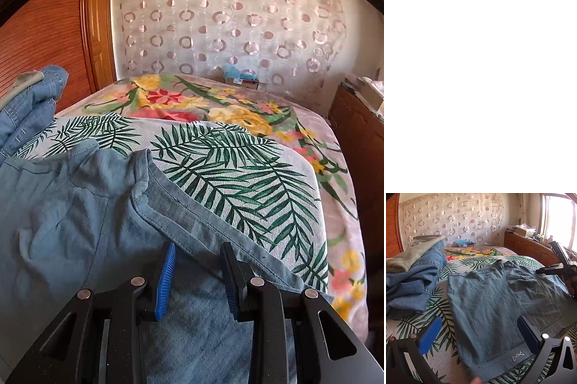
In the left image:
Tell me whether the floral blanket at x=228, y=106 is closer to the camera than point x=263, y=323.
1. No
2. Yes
1
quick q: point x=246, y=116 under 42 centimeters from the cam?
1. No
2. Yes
1
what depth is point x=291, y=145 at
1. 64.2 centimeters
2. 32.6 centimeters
1
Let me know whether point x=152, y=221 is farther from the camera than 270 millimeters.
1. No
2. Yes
1
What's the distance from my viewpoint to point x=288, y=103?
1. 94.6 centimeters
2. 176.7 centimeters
1
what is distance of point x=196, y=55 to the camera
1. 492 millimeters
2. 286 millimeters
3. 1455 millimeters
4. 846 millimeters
3
